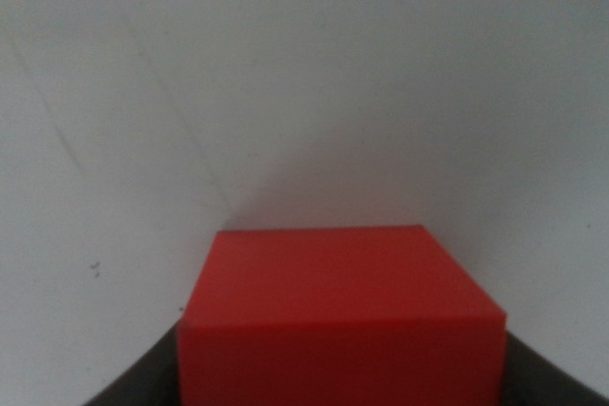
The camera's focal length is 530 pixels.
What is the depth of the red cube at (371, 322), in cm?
9.0
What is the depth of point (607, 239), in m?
0.141
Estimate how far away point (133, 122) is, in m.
0.126
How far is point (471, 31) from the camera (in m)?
0.128
